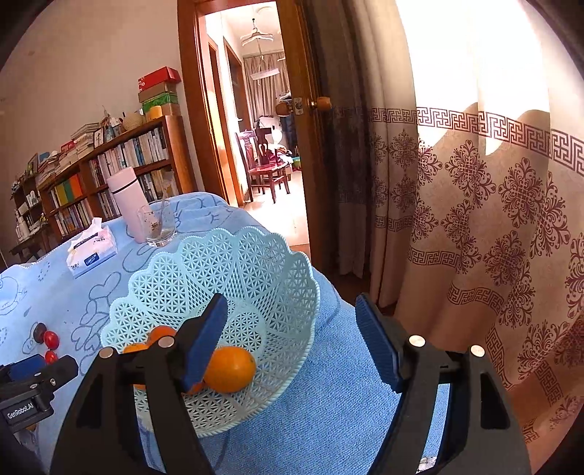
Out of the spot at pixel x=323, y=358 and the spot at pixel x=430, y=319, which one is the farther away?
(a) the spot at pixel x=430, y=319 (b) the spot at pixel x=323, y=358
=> a
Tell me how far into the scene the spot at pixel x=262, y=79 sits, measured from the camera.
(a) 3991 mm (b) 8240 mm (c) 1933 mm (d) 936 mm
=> a
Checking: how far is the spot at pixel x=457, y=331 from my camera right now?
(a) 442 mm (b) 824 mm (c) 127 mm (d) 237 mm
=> a
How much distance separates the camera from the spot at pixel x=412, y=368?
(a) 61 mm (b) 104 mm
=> a
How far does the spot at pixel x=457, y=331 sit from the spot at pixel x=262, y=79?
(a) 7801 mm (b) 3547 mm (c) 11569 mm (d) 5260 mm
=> d
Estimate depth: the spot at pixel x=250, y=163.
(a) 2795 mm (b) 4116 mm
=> a
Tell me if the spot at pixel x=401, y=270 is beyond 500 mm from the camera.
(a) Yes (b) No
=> a
